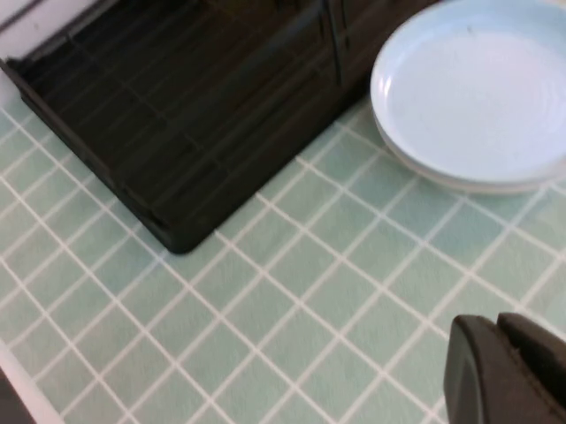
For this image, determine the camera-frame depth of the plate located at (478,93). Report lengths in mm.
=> 428
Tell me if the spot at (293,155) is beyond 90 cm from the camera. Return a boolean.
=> False
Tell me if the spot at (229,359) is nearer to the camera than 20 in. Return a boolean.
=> True
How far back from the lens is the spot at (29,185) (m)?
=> 0.451
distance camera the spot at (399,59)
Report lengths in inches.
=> 17.4
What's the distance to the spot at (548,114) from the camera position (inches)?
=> 16.2
